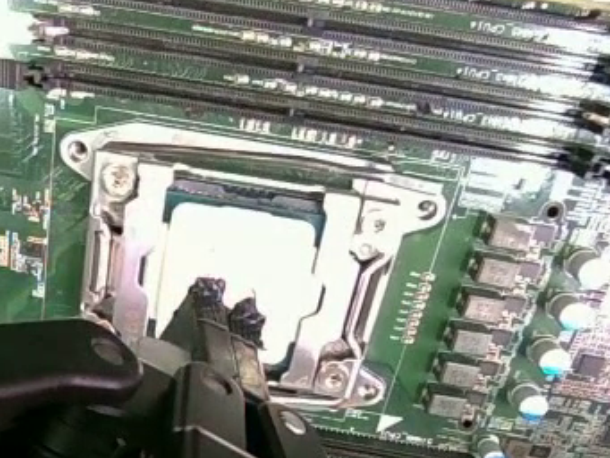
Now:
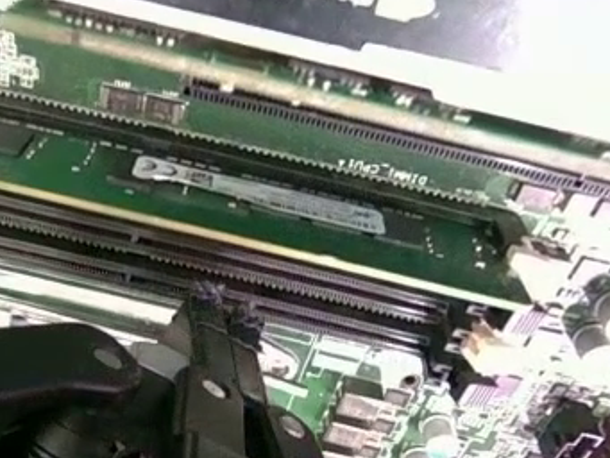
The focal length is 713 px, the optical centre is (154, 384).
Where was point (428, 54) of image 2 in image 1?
out of view
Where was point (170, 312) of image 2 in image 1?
[325, 154]
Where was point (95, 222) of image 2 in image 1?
[264, 54]
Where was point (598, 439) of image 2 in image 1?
out of view
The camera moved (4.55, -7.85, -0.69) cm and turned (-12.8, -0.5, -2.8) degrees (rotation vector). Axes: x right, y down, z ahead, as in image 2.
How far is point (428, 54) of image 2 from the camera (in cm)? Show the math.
Same point in image 1: out of view, so can't triangulate
Depth by eye ~ 6.5 cm
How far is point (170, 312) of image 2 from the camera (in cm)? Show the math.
Same point in image 1: (325, 154)
Lens distortion: small
With the camera's turn undone = (325, 154) rotated by (12.8, 0.5, 2.8) degrees = (366, -29)
Shift in y = -29 - 312 = -341 px
Pixels from centre = -29 - 384 = -413 px
Depth = (focal length * move down - pixels from centre * move ahead) / shift = (713 * (-7.85) - (-413) * (-0.69)) / (-341) = (-5597.05 - 284.97) / (-341) = -5882.02 / (-341) = 17.2 cm
